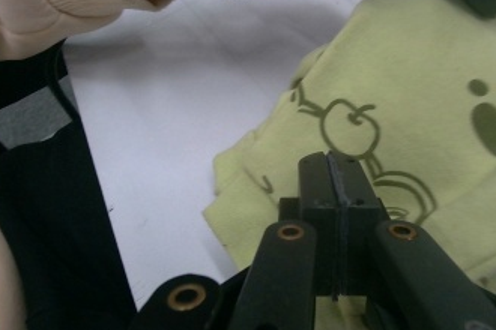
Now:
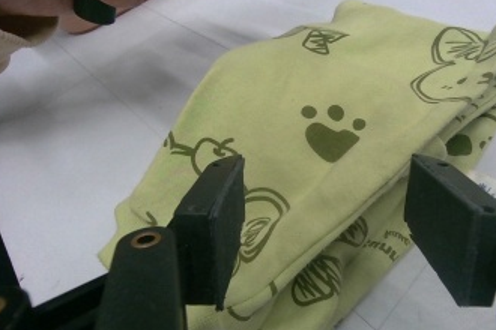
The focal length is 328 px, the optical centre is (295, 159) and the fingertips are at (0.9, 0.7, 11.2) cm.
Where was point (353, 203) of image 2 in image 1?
out of view
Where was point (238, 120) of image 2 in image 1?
[384, 84]
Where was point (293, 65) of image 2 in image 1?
[460, 24]
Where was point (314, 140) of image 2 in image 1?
[482, 125]
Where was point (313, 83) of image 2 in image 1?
[485, 51]
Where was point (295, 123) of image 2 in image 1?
[458, 99]
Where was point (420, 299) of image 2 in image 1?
out of view
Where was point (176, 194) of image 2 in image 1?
[297, 160]
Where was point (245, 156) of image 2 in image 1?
[388, 130]
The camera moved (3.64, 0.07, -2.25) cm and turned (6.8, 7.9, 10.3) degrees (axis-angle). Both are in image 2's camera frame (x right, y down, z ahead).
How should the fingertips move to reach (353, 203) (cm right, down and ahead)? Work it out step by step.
Same point in image 1: out of view, so can't triangulate
Estimated depth ≈ 11.8 cm
Right of the camera = (x - centre x) * depth / focal length = (353 - 295) * 11.8 / 328 = 2.1 cm
Down from the camera = (y - centre y) * depth / focal length = (203 - 159) * 11.8 / 328 = 1.6 cm
Offset = (right, down, depth) - fingertips = (2.1, 1.6, 11.8) - (0.9, 0.7, 11.2) = (1.2, 0.9, 0.6) cm
Between the fingers? maybe
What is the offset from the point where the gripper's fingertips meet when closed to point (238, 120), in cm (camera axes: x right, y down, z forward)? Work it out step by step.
Same point in image 1: (384, 84)
Lens distortion: small
With the camera's turn undone = (384, 84) rotated by (-6.8, -7.9, -10.3) degrees = (325, 115)
Disparity in x = 325 - 238 = 87 px
Pixels from centre = 325 - 295 = 30 px
Depth = (focal length * move right - pixels from centre * move ahead) / disparity = (328 * 3.64 - 30 * (-2.25)) / 87 = (1193.92 - (-67.5)) / 87 = 1261.42 / 87 = 14.5 cm
Right of the camera = (x - centre x) * depth / focal length = (238 - 295) * 14.5 / 328 = -2.5 cm
Down from the camera = (y - centre y) * depth / focal length = (120 - 159) * 14.5 / 328 = -1.7 cm
Offset = (right, down, depth) - fingertips = (-2.5, -1.7, 14.5) - (0.9, 0.7, 11.2) = (-3.4, -2.4, 3.3) cm
Between the fingers? no
